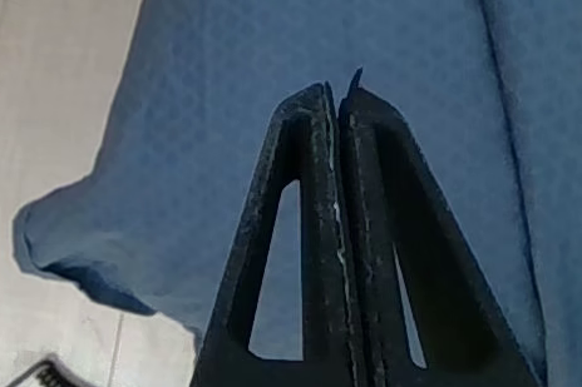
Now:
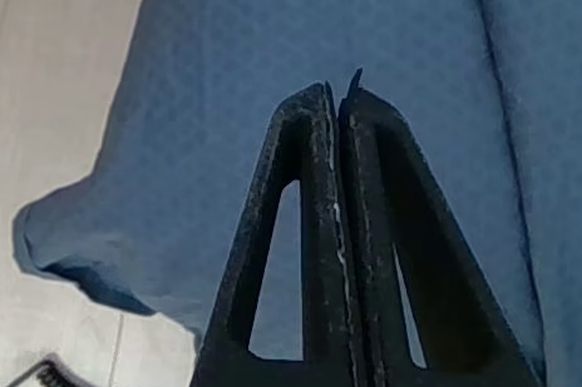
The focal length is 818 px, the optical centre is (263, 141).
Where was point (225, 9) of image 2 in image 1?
[226, 8]
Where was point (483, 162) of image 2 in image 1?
[484, 161]
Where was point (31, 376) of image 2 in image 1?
[31, 376]
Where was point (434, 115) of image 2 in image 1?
[436, 114]
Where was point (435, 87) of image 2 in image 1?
[437, 85]
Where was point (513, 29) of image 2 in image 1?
[515, 28]
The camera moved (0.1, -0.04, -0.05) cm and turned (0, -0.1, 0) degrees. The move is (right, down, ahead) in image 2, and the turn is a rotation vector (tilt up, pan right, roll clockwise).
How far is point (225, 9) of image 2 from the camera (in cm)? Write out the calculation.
Same point in image 1: (226, 8)
Lens distortion: small
With the camera's turn undone = (226, 8) rotated by (0, 0.1, 0) degrees = (227, 8)
Disparity in x = 227 - 225 = 2 px, too small to triangulate
Depth ≈ 31.8 cm
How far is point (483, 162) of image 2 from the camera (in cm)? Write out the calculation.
Same point in image 1: (484, 161)
Lens distortion: small
With the camera's turn undone = (484, 161) rotated by (0, 0.1, 0) degrees = (486, 161)
Disparity in x = 486 - 483 = 3 px, too small to triangulate
Depth ≈ 30.3 cm
